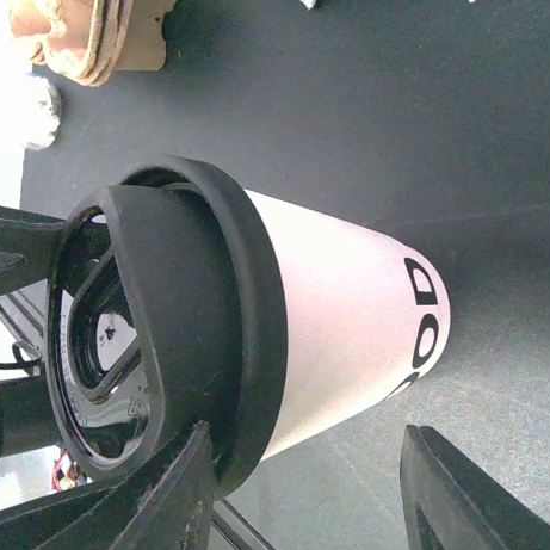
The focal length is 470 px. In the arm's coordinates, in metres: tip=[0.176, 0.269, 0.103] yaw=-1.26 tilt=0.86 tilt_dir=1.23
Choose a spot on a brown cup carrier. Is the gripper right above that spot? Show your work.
Brown cup carrier: pixel (54, 35)
Going straight down, the gripper lands at: (493, 384)
Offset right in the image ≈ -0.288 m
Offset up in the image ≈ 0.222 m
Image right, in the arm's axes = (cos(yaw), sin(yaw)) = (cos(-1.26), sin(-1.26)) = (0.306, -0.952)
Image up, in the arm's axes = (-sin(yaw), cos(yaw)) = (0.952, 0.306)
Move = offset right · image right + offset up · image up = -0.288 · (0.306, -0.952) + 0.222 · (0.952, 0.306) = (0.123, 0.342) m
Goal = tip + move = (0.176, 0.269) + (0.123, 0.342) = (0.299, 0.611) m
Distance to move = √(0.123² + 0.342²) = 0.363 m
Lined up (within 0.02 m)? 0.363 ≥ 0.02, so no
